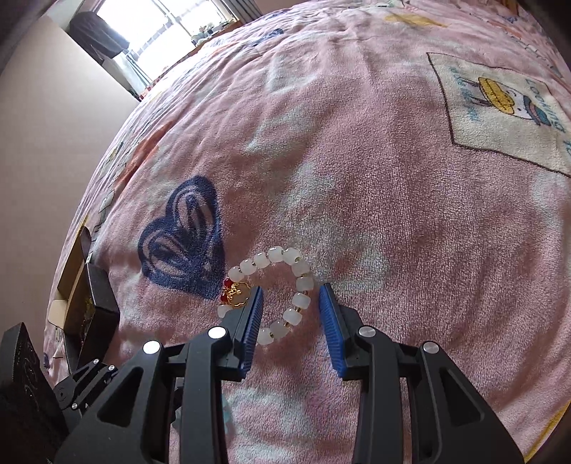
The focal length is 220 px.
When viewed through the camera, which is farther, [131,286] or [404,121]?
[131,286]

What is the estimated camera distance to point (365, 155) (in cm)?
12.1

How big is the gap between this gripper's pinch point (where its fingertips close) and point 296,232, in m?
0.038

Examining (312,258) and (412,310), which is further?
(312,258)

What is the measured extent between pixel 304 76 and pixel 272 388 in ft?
0.926

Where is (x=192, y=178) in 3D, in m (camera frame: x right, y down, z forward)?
(-0.094, -0.056, 0.196)

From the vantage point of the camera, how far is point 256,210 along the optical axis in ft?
0.494

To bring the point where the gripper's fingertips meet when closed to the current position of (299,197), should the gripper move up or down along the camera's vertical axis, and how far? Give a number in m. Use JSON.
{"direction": "up", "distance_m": 0.061}

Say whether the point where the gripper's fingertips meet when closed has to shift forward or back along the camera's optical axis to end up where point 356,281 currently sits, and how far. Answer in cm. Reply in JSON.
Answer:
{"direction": "back", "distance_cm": 2.2}

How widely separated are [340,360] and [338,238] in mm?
66

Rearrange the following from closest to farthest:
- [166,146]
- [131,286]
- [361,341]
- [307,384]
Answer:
1. [361,341]
2. [307,384]
3. [131,286]
4. [166,146]

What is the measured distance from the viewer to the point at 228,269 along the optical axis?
14.7cm

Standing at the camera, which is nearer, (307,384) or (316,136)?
(307,384)

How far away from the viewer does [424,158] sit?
0.342ft

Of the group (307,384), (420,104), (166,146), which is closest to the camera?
(307,384)

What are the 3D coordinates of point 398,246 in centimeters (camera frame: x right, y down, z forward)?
(5.5, 0.5, 10.0)

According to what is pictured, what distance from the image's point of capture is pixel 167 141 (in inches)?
10.72

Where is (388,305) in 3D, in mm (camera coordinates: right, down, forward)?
(49, 34, 95)

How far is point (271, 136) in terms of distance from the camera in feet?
0.551

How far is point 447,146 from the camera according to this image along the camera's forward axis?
0.326 ft

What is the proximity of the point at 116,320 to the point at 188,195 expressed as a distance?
0.172 meters

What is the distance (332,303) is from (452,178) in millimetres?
94

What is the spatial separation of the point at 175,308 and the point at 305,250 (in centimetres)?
11.3

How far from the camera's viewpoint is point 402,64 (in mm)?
148

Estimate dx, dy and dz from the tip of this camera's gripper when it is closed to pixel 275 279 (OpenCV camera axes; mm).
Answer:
(-8, -10, 1)

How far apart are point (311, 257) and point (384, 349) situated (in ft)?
0.224

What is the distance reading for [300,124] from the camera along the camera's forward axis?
158 mm
